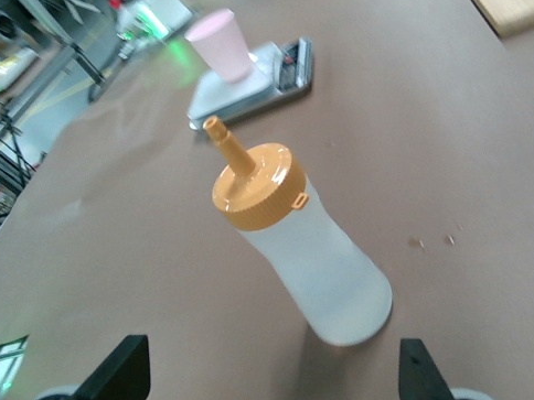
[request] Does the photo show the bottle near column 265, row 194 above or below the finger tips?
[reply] above
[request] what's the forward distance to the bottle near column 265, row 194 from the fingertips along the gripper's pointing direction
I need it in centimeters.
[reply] 6.4
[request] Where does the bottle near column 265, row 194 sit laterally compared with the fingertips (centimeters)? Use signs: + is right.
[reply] -1.0
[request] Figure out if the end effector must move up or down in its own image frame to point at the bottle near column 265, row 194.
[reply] up
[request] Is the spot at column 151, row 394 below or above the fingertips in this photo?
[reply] below
